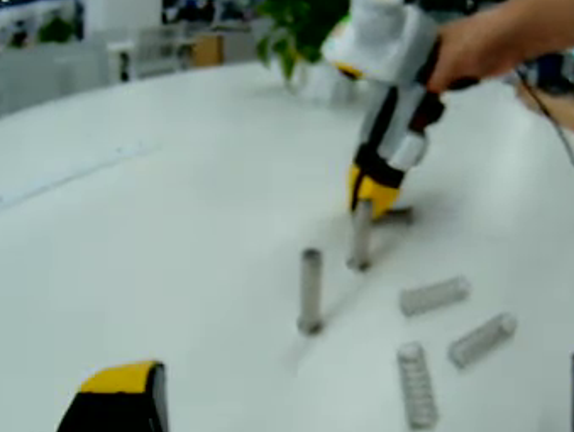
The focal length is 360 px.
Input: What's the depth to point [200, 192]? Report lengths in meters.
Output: Point [200, 192] sits about 0.379m away.
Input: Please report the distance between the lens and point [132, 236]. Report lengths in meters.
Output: 0.304m or so.
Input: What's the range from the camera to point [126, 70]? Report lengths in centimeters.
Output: Maybe 261.1cm.
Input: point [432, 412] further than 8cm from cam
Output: yes
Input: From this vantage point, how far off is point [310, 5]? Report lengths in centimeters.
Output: It's roughly 64.1cm from the lens.
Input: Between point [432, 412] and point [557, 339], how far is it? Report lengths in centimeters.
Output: It's about 11.7cm.
